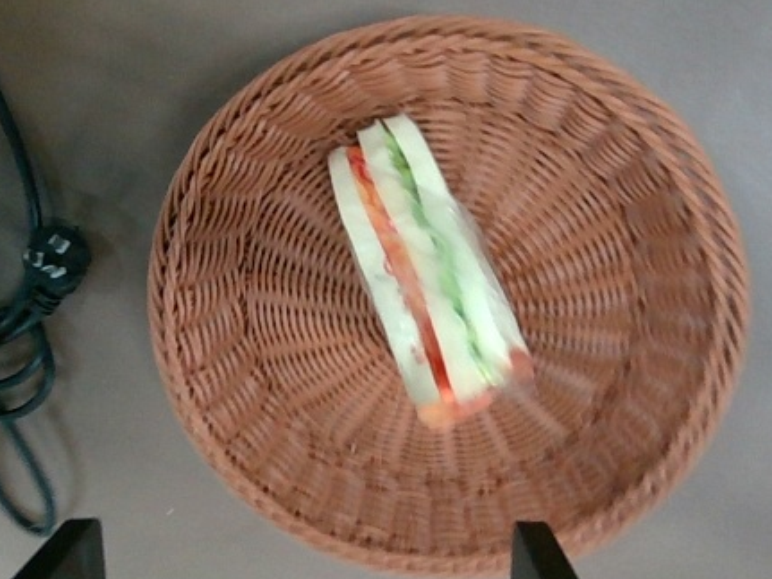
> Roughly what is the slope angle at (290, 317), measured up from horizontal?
3 deg
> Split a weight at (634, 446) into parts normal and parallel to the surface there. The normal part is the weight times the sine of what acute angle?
34 deg
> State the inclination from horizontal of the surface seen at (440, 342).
40 deg
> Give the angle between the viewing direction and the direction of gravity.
18 deg
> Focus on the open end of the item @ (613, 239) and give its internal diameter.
27.3cm
